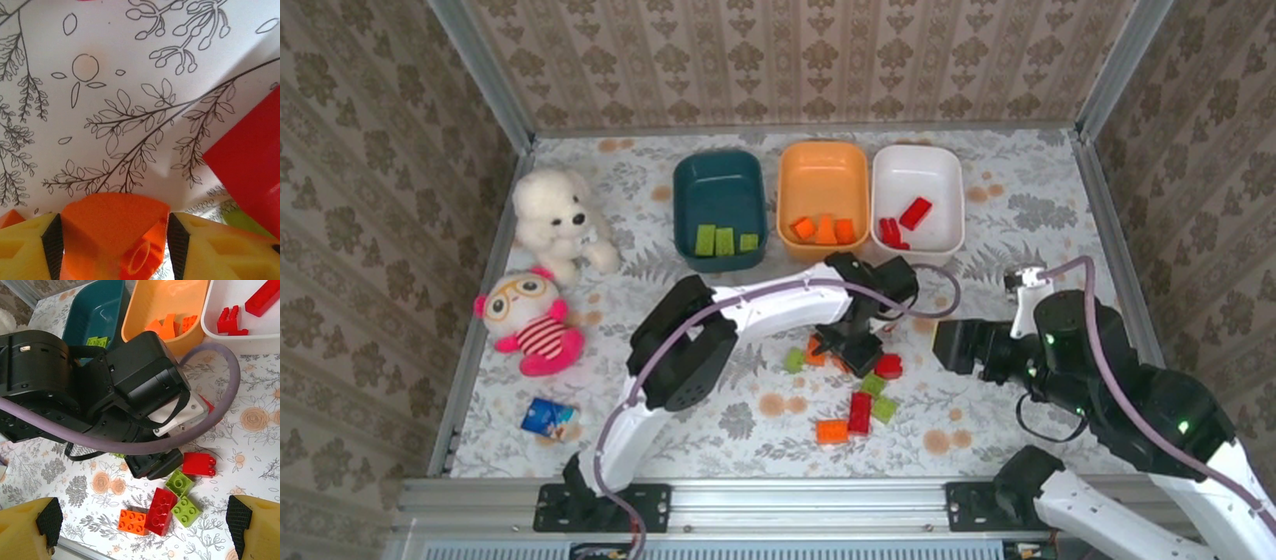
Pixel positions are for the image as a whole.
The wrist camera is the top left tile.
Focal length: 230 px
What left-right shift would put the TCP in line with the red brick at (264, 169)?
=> right by 4.1 cm
